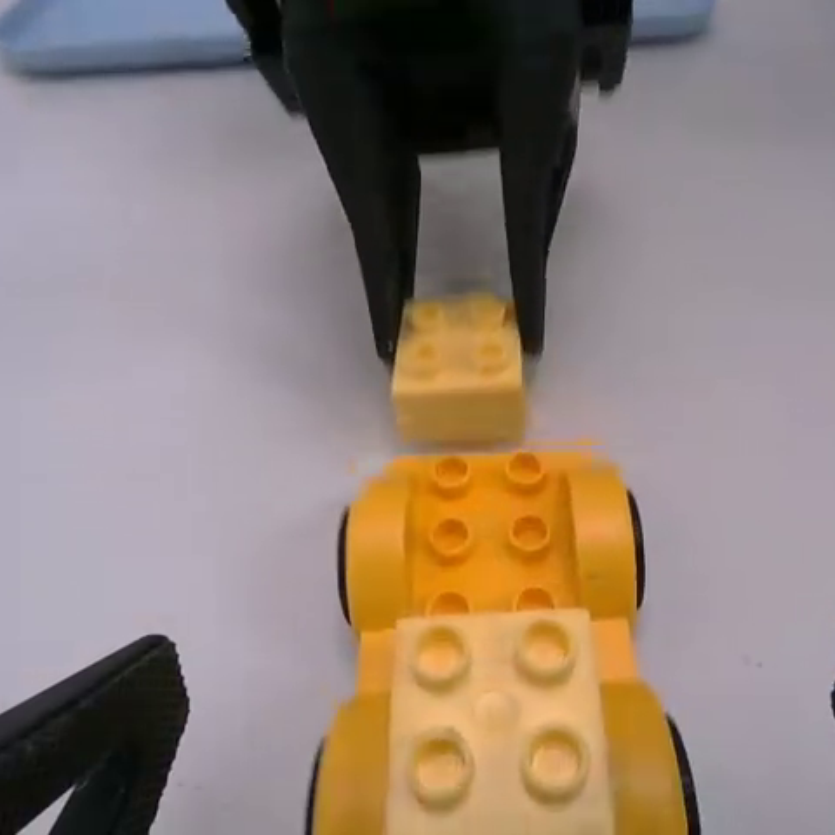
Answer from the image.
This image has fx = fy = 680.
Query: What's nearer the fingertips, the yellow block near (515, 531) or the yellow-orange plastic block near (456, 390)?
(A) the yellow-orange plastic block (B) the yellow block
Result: B
